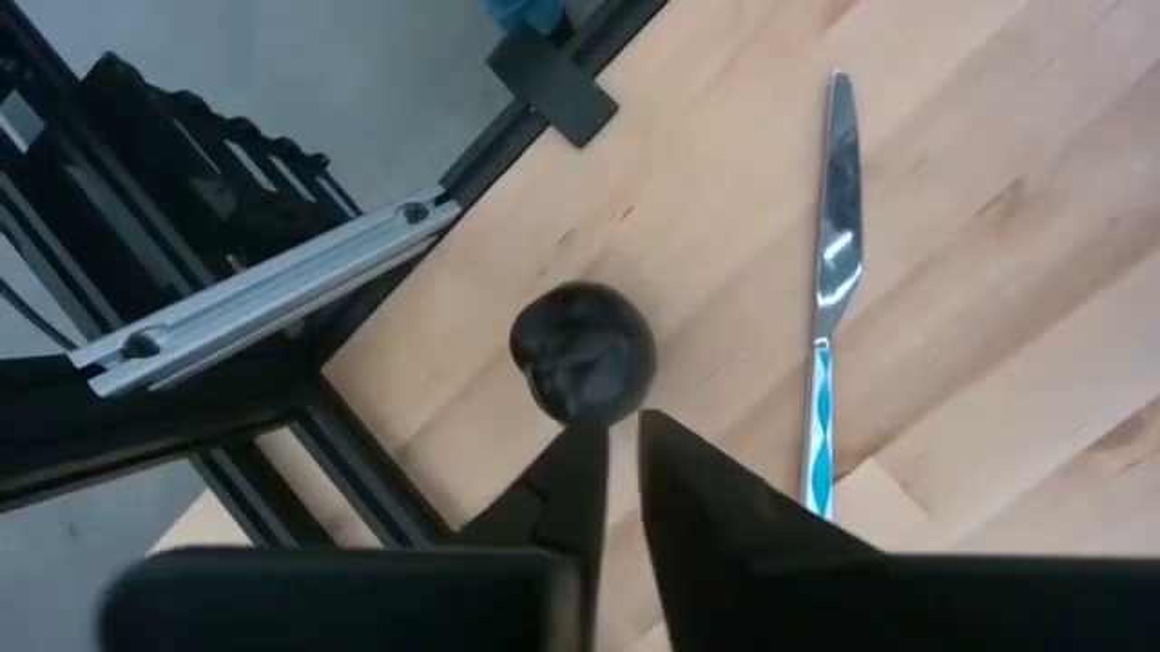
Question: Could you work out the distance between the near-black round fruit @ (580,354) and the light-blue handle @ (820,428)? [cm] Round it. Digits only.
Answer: 11

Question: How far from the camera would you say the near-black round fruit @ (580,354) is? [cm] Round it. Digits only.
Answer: 21

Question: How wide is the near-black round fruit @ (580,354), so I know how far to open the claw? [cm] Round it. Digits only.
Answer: 5

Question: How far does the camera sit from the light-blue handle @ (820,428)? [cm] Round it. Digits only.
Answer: 23

